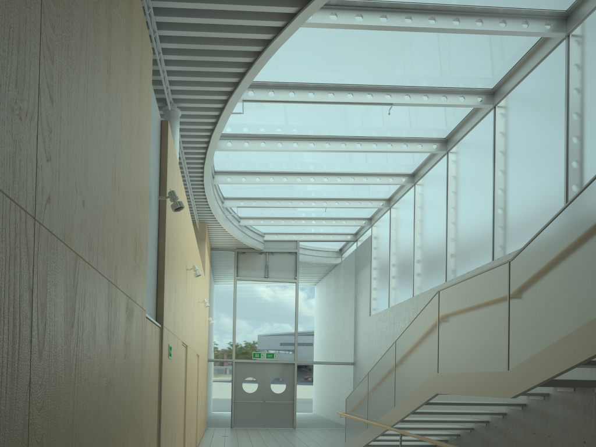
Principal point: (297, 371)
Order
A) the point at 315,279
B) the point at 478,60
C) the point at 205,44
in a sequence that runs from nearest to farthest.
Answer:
1. the point at 205,44
2. the point at 478,60
3. the point at 315,279

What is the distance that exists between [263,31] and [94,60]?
3.89 metres

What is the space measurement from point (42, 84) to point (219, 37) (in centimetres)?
476

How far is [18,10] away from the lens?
149 centimetres

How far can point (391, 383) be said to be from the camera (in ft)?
25.2

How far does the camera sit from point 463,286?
536cm

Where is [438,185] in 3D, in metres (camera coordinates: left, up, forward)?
(-2.82, 3.73, 9.91)

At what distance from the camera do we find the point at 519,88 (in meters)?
7.16

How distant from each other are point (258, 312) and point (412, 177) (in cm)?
651

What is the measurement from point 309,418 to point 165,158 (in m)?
11.7

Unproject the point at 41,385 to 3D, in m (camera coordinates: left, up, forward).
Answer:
(0.91, -0.05, 1.75)

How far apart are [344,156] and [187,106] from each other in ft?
13.1

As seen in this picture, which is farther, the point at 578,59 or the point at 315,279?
the point at 315,279

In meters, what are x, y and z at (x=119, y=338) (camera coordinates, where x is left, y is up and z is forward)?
(1.07, 0.20, 2.97)

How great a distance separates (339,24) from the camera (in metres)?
5.72

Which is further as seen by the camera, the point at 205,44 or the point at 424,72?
the point at 424,72

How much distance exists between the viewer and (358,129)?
8872 millimetres

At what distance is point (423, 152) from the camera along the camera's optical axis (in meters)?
9.49

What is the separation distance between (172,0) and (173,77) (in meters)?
1.33

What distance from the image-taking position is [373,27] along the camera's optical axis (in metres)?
5.80

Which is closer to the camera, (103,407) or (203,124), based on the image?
(103,407)

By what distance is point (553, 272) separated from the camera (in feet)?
12.7

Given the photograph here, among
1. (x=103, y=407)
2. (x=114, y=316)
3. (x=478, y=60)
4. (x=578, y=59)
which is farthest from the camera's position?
(x=478, y=60)
